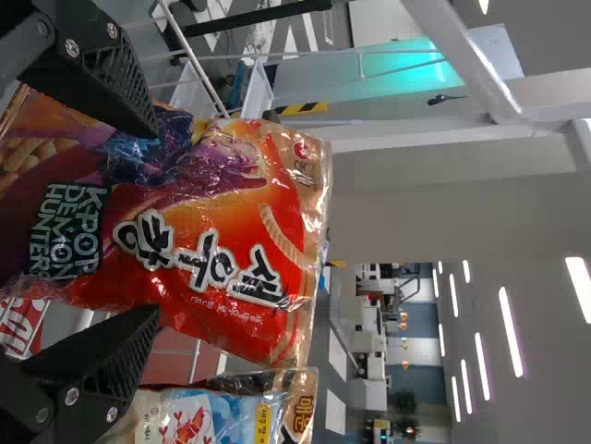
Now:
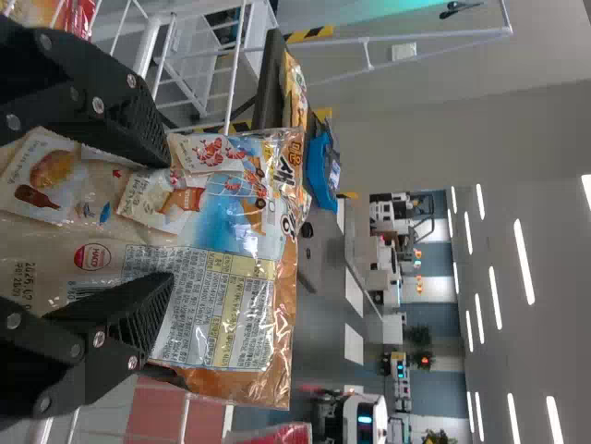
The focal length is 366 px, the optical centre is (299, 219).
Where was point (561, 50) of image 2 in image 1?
[542, 142]
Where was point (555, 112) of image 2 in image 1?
[538, 198]
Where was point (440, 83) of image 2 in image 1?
[429, 165]
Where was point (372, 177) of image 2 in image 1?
[360, 248]
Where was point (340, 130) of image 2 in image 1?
[330, 203]
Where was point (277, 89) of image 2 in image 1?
hidden
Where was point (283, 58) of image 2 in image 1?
hidden
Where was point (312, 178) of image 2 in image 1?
hidden
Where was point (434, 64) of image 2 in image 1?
[423, 146]
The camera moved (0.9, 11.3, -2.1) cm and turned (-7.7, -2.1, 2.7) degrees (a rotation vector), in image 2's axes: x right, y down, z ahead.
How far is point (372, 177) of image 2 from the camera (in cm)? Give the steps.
Match in image 1: (360, 248)
Lens distortion: small
Corrected for the turn = (360, 248) rotated by (7.7, 2.1, -2.7) degrees = (374, 196)
Parallax in y = 196 - 177 = 19 px
Pixels from centre = 196 - 219 = -23 px
Depth = (focal length × move down - pixels from centre × move ahead) / parallax = (366 × 11.3 - (-23) × (-2.1)) / 19 = (4135.8 - 48.3) / 19 = 4087.5 / 19 = 215.1 cm
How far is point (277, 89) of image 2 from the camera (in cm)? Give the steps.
Match in image 1: hidden, so can't triangulate
Estimated depth ≈ 118.2 cm
